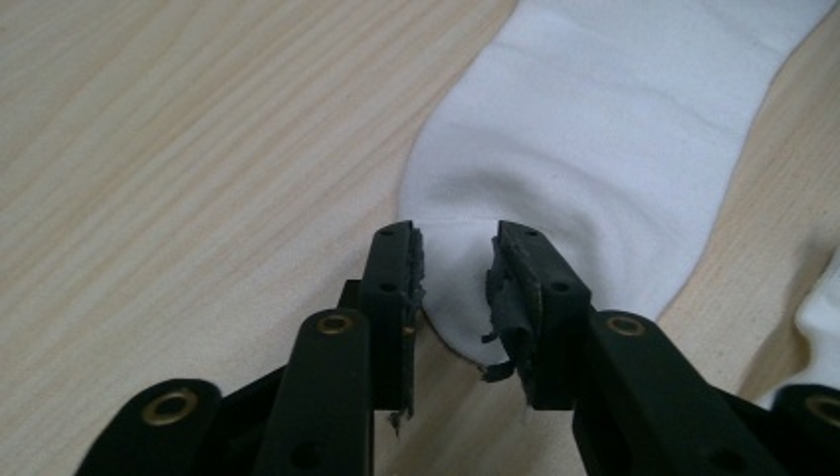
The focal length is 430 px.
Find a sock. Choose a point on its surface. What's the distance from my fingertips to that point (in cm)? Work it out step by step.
Where the fingertips would meet: at (456, 266), depth ≈ 11.4 cm
Sock: at (581, 139), depth ≈ 11.5 cm
Forward = object depth - fingertip depth = 11.5 - 11.4 = 0.1 cm
Right of the fingertips ≈ 3.4 cm
Down from the fingertips ≈ -3.4 cm
Straight-line distance = √(forward² + right² + down²) = √(0.1² + 3.4² + (-3.4)²) = 4.8 cm
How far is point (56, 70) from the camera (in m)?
0.146
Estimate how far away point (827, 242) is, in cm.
11.6
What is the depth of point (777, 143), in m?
0.127
